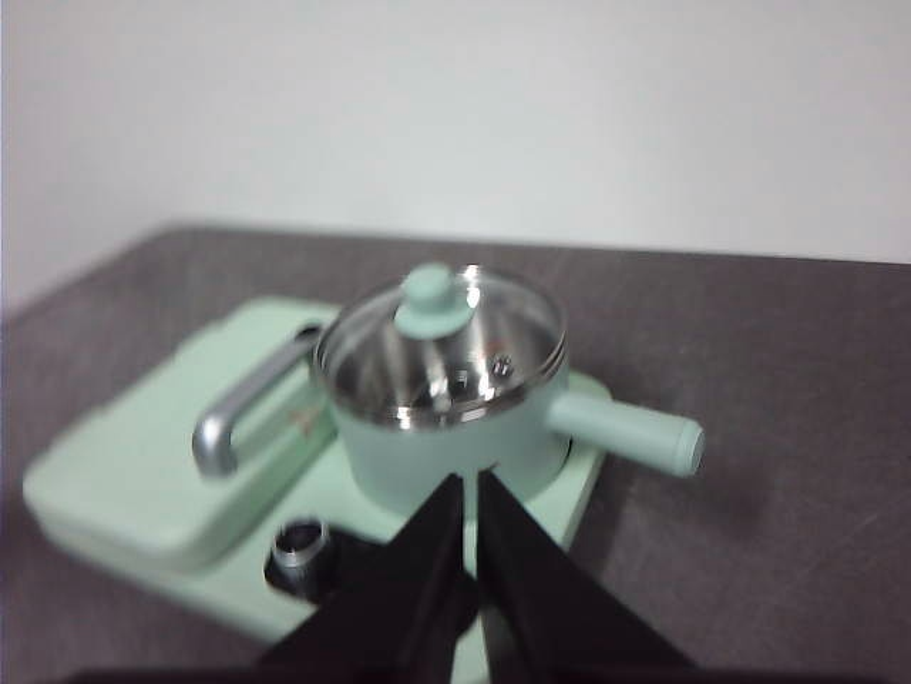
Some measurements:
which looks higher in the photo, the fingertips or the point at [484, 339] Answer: the point at [484, 339]
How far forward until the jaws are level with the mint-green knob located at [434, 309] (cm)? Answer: 25.8 cm
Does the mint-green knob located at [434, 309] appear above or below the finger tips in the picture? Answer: above
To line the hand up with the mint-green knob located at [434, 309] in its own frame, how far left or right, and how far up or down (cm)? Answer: left: 1.9 cm; down: 4.9 cm
